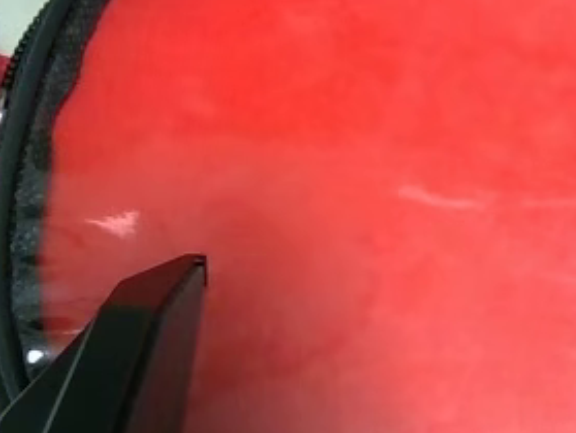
nearer to lens (point (38, 100) / point (87, 417)) ... point (87, 417)
lens-to-point (387, 421) distance (centimeters) ... 12
point (279, 27) observed depth (centimeters) ... 15
point (279, 332) depth estimate (centimeters) ... 13
point (451, 139) to point (38, 100) straight line (centimeters) ... 7
estimated depth of point (451, 139) (centimeters) ... 14
point (444, 137) z distance from camera (centimeters) ... 14
3D distance between point (279, 332) and point (87, 417) (centimeters) ... 4
